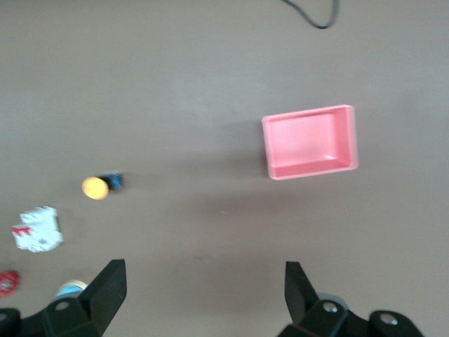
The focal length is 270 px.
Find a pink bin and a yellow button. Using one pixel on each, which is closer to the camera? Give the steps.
Pink bin: at (307, 142), depth ≈ 52.3 cm
Yellow button: at (95, 189), depth ≈ 47.1 cm
Depths: 47.1 < 52.3
Answer: yellow button
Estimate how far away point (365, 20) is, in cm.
48.6
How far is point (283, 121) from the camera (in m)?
0.517
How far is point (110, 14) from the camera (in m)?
0.494
